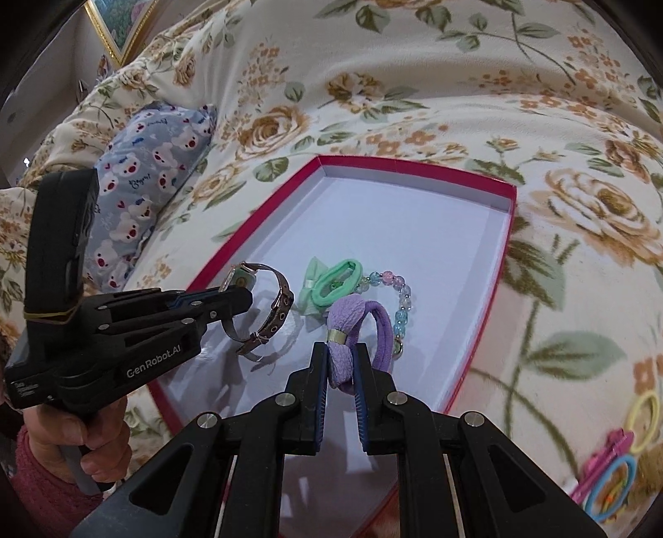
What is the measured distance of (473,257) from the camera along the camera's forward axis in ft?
0.535

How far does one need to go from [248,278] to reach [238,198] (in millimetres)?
244

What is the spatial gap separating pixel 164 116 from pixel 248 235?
1.956 feet

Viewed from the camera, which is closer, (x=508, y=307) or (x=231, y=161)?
(x=508, y=307)

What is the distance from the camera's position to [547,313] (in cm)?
11.8

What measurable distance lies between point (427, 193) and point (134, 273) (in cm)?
55.9

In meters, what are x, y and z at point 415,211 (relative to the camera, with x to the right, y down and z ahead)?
(0.067, -0.061, 0.203)

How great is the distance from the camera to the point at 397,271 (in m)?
0.177

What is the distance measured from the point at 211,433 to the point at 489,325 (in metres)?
0.150

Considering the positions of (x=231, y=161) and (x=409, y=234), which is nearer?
(x=409, y=234)

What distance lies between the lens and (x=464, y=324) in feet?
0.460

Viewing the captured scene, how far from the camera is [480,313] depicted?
0.138 m

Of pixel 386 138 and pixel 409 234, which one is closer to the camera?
pixel 409 234

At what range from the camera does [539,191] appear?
0.162m

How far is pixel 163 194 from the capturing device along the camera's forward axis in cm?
50.1

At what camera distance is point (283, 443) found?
0.199 ft

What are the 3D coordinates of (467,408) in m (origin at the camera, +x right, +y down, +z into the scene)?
(0.069, 0.066, 0.111)
